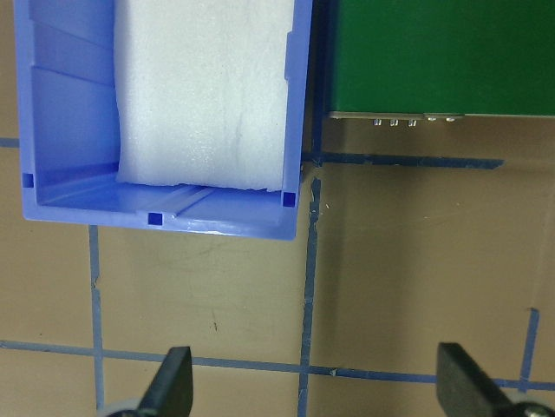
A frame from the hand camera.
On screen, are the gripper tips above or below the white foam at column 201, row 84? In the image, the gripper tips are below the white foam at column 201, row 84.
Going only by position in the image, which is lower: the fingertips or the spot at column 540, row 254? The fingertips are lower in the image.
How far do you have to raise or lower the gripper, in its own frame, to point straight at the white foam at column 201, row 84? It's 153mm up.
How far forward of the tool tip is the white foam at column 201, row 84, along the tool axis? About 240mm along the axis.
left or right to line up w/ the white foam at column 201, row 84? I'd say left.
